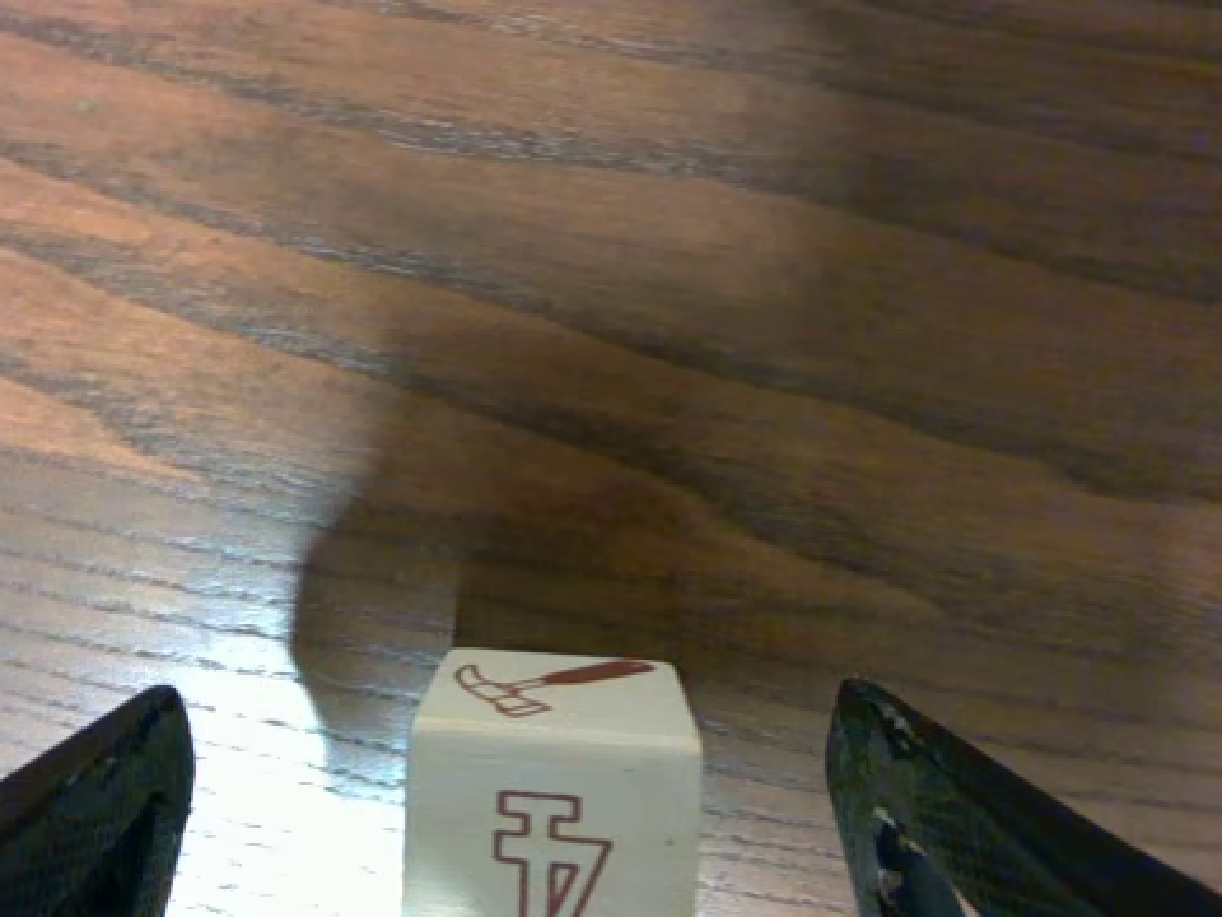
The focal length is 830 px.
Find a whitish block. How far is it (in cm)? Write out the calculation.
Location: (556, 739)
Opposite edges: (408, 783), (698, 783)
Apparent size = 698 - 408 = 290 px
Real size ~ 2.9 cm
Distance = focal length * real size / apparent size = 830 * 2.9 / 290 = 8.3 cm
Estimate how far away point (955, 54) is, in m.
0.107
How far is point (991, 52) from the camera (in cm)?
10.6
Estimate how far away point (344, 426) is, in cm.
11.6
